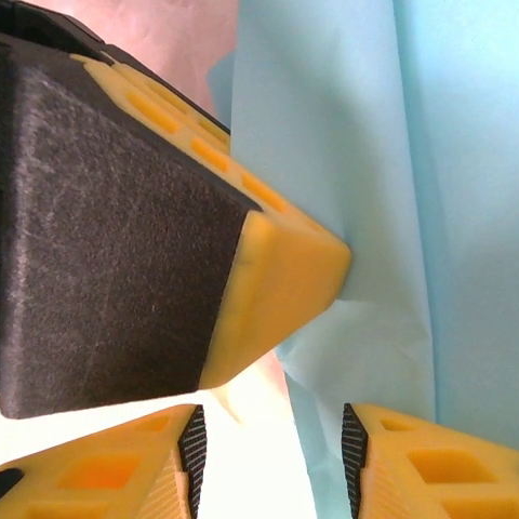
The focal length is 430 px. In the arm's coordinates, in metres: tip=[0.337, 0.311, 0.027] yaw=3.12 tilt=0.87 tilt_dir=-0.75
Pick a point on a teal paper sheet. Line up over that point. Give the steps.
Teal paper sheet: pixel (473, 105)
Going straight down, the gripper lands at: (320, 409)
Offset right in the image ≈ 0.039 m
Offset up in the image ≈ 0.067 m
Image right, in the arm's axes = (cos(yaw), sin(yaw)) = (cos(3.12), sin(3.12)) = (-1.000, 0.022)
Image up, in the arm's axes = (-sin(yaw), cos(yaw)) = (-0.022, -1.000)
Move = offset right * image right + offset up * image up = 0.039 * (-1.000, 0.022) + 0.067 * (-0.022, -1.000) = (-0.040, -0.066) m
Goal = tip + move = (0.337, 0.311) + (-0.040, -0.066) = (0.297, 0.245) m
Distance to move = sqrt((-0.040)^2 + (-0.066)^2) = 0.077 m
Lined up before moving (within 0.02 m)? 0.077 >= 0.02, so no
